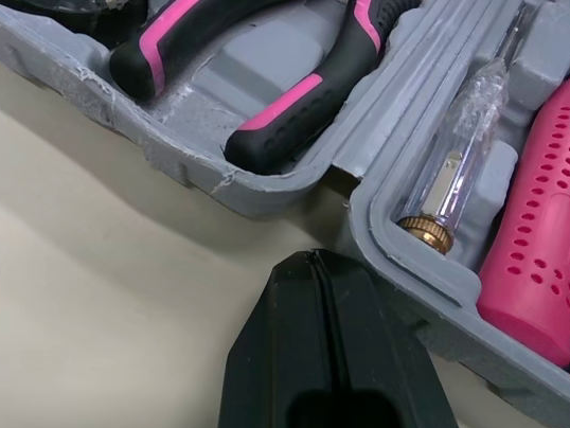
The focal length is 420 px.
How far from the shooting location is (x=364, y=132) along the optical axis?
9.4cm

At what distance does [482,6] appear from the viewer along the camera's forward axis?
0.14 meters

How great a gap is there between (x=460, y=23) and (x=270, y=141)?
79mm

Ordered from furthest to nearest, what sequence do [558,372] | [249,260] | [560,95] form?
[560,95]
[249,260]
[558,372]

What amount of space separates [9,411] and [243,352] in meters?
0.05

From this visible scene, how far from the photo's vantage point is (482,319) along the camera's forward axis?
8.4cm

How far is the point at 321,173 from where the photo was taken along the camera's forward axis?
8.6 centimetres

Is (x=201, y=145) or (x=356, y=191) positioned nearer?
(x=356, y=191)

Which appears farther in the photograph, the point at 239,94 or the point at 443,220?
the point at 239,94

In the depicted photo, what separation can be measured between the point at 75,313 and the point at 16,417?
0.070 ft

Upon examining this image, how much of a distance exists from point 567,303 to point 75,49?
12.1 centimetres

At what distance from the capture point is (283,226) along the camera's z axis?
0.332 ft

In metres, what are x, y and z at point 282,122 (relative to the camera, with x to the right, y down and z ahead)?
(-0.001, -0.021, 0.095)

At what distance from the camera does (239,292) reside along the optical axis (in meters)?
0.09

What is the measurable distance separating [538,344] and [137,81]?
0.10 meters

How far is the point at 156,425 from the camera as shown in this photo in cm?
7.9

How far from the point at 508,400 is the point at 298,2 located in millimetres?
121

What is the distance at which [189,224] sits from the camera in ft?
0.32

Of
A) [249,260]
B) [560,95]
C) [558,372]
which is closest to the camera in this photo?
[558,372]

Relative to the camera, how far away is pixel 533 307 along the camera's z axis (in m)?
0.08

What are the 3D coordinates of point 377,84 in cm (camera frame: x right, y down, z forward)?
(2.3, -3.2, 10.4)

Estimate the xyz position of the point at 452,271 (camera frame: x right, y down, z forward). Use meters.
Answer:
(0.032, 0.011, 0.079)
